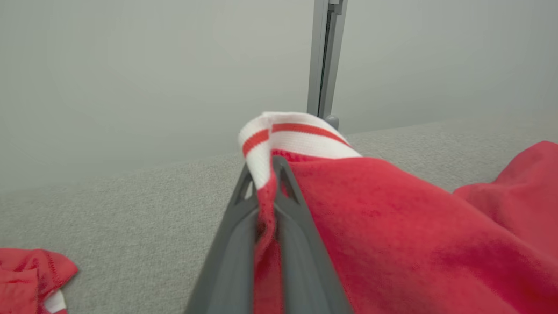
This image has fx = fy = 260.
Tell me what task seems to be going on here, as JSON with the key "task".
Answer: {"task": "handling or folding a piece of fabric with a gripper"}
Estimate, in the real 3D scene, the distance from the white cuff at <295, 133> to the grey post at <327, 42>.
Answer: 50.8 centimetres
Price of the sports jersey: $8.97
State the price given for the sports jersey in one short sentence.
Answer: The sports jersey is priced at $8.97.
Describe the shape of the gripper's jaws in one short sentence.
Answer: The jaws are long and taper towards their tips.
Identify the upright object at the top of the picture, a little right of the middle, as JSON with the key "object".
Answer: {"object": "metal post"}
